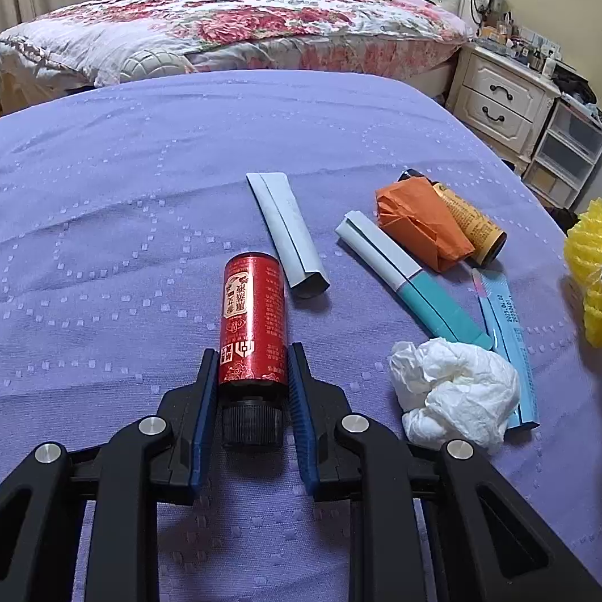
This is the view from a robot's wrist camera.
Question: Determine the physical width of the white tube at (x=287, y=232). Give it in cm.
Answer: roughly 1.8 centimeters

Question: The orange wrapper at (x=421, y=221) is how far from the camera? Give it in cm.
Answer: roughly 15.9 centimeters

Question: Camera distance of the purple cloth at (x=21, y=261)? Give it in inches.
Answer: roughly 6.2 inches

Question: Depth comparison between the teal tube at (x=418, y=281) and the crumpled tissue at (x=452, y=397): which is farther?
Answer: the teal tube

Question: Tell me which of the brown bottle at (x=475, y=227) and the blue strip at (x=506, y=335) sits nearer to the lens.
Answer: the blue strip

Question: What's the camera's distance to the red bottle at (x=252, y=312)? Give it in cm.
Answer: roughly 11.5 centimeters

